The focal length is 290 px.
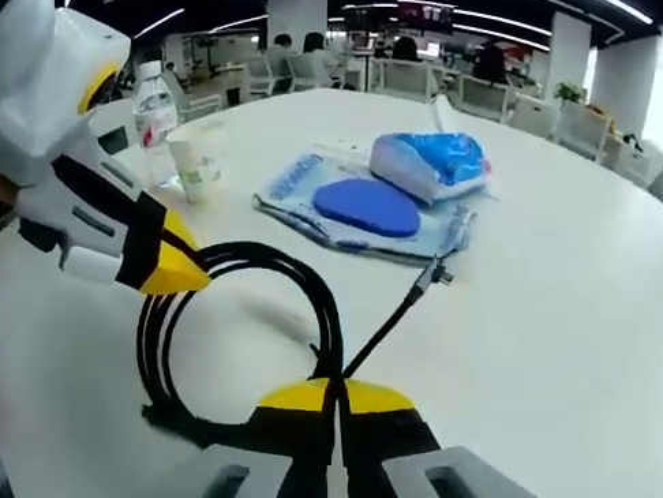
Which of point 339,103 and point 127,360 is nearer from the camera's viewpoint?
point 127,360

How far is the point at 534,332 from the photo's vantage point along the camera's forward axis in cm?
17.7

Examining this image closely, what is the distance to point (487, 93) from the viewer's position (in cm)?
212.6

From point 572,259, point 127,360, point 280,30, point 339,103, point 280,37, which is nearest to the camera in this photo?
point 127,360

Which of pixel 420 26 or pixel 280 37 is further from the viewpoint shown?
pixel 280 37

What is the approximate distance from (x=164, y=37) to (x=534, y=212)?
6.039 metres

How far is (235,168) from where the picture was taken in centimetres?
39.7

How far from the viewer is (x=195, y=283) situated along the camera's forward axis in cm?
16.8

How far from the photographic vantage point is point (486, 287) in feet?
0.710

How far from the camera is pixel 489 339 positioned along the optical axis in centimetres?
17.7

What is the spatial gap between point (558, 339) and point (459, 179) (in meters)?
0.191

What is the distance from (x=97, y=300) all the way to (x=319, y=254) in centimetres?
21.2

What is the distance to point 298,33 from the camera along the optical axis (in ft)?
13.292

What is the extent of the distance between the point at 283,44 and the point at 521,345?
3.919 metres

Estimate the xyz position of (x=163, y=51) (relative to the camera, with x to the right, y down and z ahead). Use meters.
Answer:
(-3.085, -3.666, 3.716)

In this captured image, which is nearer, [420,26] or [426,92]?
[426,92]

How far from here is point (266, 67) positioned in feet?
9.928

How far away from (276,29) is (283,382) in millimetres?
5651

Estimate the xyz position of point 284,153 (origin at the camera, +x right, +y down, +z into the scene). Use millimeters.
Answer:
(-74, -151, 437)

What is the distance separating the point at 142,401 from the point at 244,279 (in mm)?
124

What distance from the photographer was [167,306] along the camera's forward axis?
18.0 cm

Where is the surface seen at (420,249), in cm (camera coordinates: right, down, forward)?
(7.6, 0.0, 23.8)

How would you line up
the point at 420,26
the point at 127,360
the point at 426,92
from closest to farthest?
the point at 127,360 → the point at 426,92 → the point at 420,26
